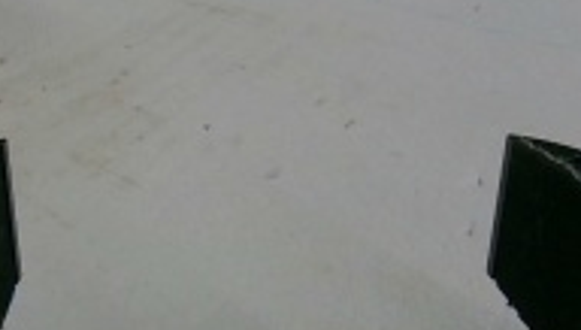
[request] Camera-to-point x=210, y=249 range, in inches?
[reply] 7
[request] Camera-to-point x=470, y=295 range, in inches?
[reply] 6
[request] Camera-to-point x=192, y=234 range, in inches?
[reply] 7
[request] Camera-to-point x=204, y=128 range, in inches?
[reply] 8
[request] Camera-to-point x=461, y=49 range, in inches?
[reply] 9
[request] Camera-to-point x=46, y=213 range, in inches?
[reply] 7
